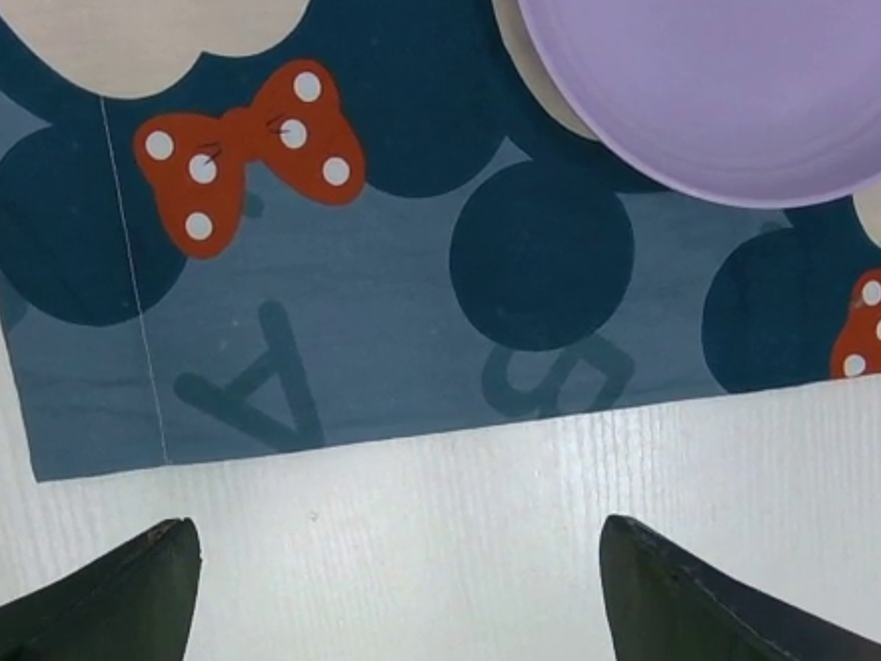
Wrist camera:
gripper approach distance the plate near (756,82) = 0.21 m
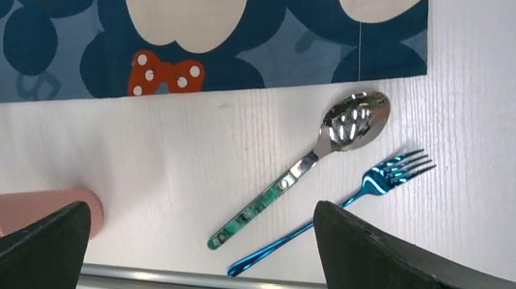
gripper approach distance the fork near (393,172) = 0.11 m
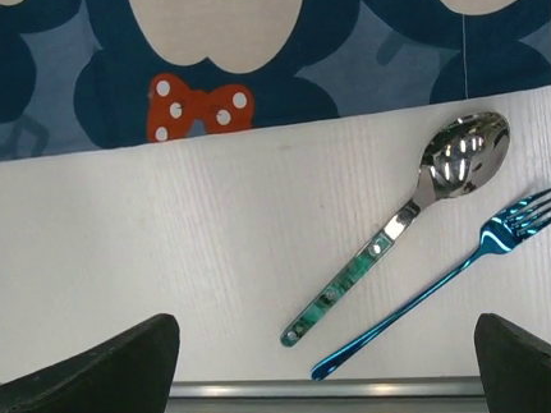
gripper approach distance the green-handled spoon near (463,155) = 0.14 m
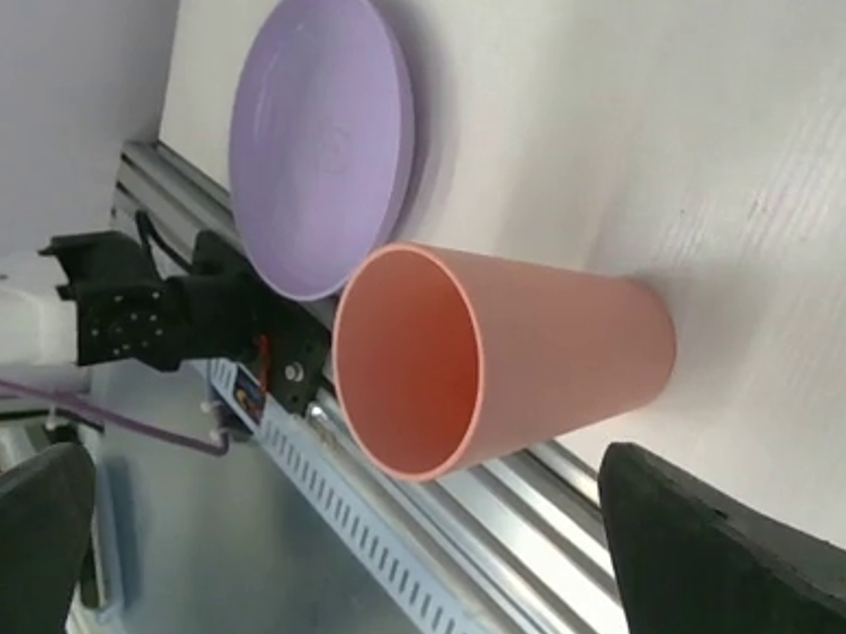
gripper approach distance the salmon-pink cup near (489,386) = 0.09 m
